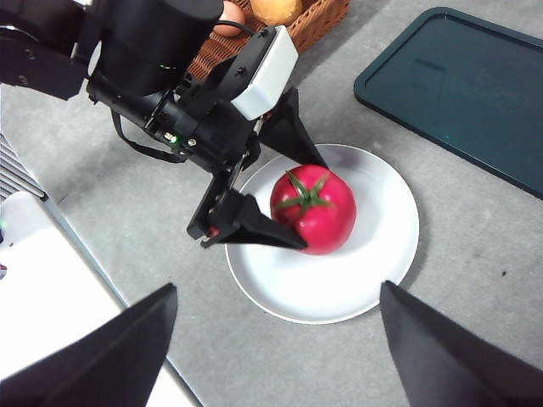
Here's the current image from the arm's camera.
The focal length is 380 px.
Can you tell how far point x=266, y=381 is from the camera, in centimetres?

Roughly 32.8cm from the viewpoint.

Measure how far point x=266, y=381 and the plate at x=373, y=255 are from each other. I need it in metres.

Estimated: 0.144m.

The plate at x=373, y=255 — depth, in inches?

Around 13.8in.

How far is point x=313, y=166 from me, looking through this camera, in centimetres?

32.9cm from the camera.

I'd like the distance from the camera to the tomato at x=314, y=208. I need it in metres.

Looks like 0.307m.

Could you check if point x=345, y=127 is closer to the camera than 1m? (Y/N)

Y

